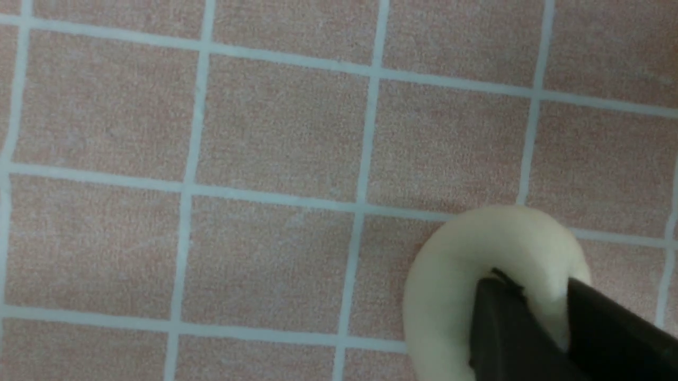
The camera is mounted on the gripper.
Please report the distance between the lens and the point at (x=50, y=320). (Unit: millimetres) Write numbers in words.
One hundred thirty-eight millimetres
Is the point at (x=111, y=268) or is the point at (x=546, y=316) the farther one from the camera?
The point at (x=111, y=268)
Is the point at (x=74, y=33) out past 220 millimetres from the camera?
No
